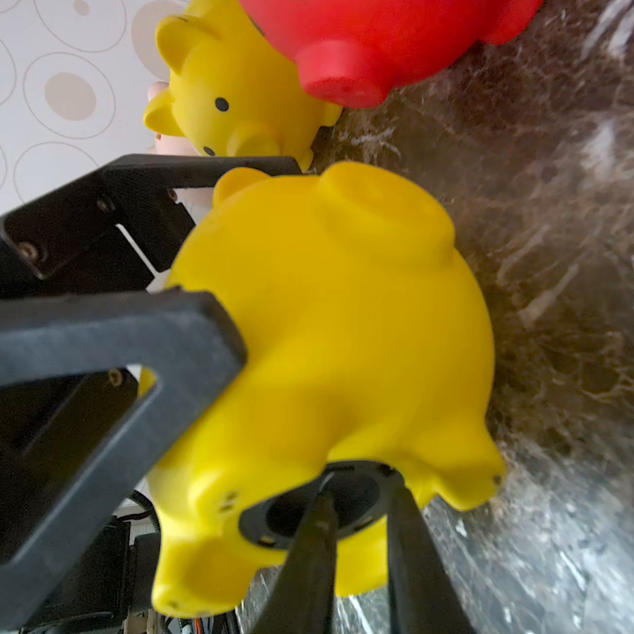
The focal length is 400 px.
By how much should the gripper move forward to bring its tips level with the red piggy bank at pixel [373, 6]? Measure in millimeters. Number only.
68
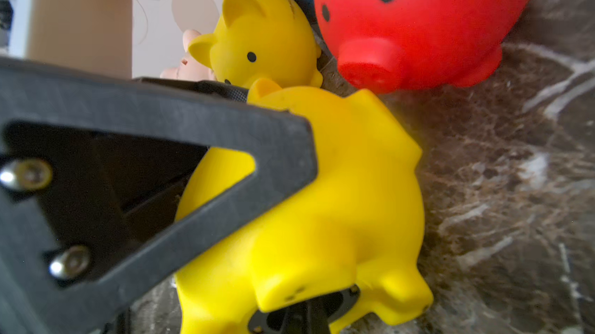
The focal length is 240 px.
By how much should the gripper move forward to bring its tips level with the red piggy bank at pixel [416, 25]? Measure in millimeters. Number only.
49
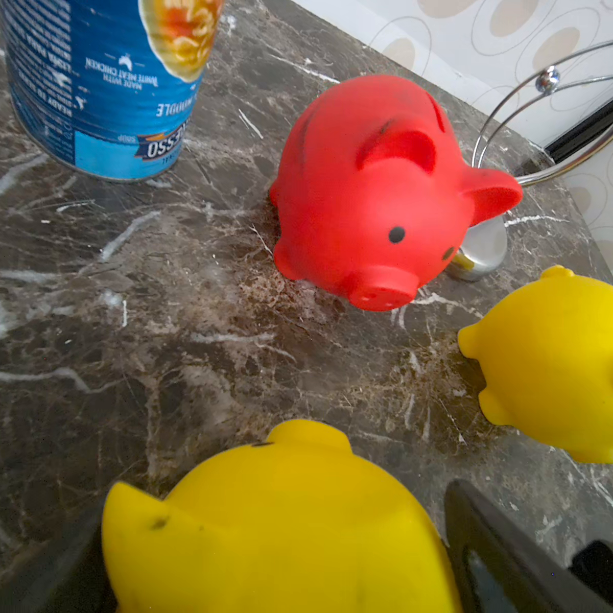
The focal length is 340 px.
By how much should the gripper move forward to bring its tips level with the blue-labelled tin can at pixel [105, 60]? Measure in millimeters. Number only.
92
